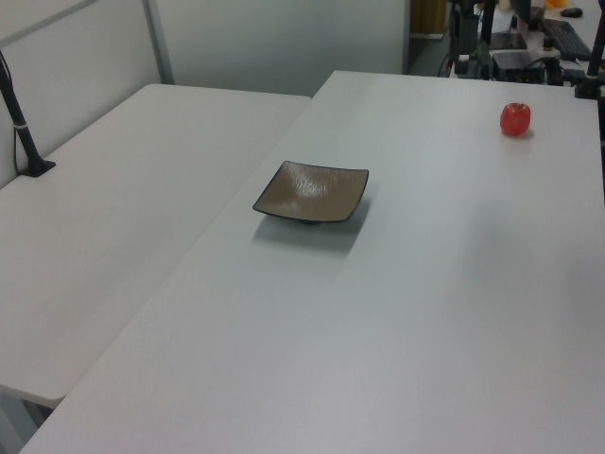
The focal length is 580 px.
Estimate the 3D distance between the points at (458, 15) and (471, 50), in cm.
7.4
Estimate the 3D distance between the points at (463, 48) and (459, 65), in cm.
3.9
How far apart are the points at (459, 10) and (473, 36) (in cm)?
6.0
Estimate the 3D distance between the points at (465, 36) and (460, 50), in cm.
2.4
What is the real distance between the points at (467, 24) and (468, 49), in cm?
4.2
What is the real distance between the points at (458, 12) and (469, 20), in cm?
6.2
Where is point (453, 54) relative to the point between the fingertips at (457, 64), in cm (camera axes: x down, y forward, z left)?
-2.9, 3.3, -0.2
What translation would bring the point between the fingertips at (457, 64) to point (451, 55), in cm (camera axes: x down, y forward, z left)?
-2.8, 3.4, 0.2
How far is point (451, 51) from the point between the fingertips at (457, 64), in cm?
4.5
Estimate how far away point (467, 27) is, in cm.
96.0
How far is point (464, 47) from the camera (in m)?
0.976
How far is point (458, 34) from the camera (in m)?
0.996
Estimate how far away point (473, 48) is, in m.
0.973
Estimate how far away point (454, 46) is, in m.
1.089
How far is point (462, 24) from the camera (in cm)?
95.7
